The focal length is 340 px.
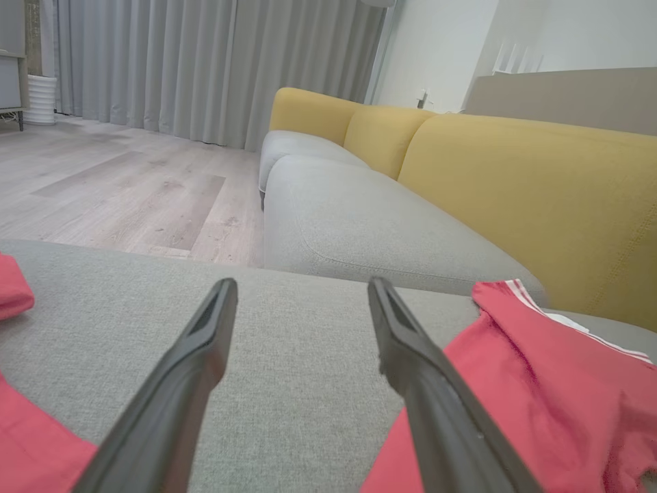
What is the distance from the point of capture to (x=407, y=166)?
162.0cm

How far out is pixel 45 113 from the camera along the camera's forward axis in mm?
2437

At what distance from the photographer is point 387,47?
3143 millimetres

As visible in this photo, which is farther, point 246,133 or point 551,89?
point 246,133

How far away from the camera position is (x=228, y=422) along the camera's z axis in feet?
0.629

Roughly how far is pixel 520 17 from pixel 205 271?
2.049 meters

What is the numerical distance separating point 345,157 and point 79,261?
1.618 m

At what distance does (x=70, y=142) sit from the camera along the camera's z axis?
2.169 m

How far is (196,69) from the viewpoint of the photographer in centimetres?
313.6

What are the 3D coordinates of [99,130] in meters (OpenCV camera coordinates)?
(-1.977, -1.010, 2.744)

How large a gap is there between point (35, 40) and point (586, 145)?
3.427 metres

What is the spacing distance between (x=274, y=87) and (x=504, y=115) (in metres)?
2.466

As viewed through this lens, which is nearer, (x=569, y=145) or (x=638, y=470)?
(x=638, y=470)

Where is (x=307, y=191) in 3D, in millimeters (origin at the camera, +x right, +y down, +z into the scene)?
(-59, -150, 924)

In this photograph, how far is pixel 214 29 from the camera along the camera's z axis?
10.020 ft

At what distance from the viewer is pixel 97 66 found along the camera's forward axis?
2.982m

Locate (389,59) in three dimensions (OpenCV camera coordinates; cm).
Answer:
(53.5, -165.3, 305.5)

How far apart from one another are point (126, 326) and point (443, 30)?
2.527m

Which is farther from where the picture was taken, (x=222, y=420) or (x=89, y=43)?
(x=89, y=43)

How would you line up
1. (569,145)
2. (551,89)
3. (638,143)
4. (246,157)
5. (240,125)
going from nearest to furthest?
(638,143) → (569,145) → (551,89) → (246,157) → (240,125)

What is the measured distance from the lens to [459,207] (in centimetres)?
116.6

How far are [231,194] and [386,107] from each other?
1112mm

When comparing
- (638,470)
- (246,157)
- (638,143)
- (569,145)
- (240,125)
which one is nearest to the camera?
(638,470)
